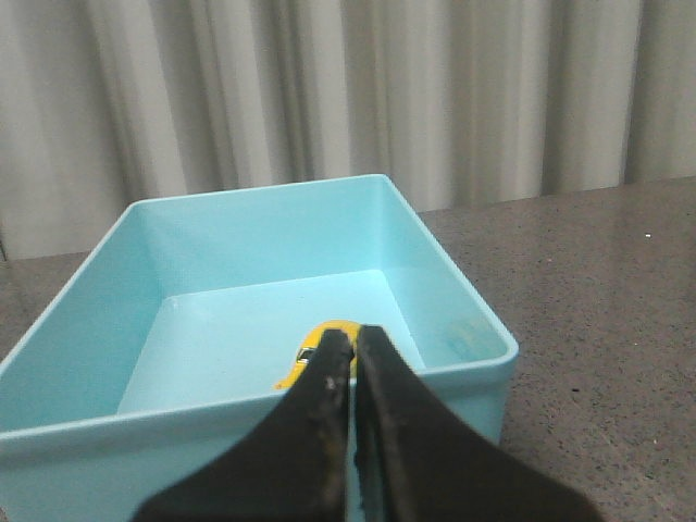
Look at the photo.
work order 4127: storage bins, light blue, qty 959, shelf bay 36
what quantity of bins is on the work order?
959 bins
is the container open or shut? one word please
open
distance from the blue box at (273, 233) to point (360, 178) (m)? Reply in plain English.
0.100 m or so.
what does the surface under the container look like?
it's dark brownish with fine speckles all over it.
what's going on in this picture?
a dark gripper is in front of a light blue open bin with a yellow object inside, on a speckled brown surface with pale curtains behind.
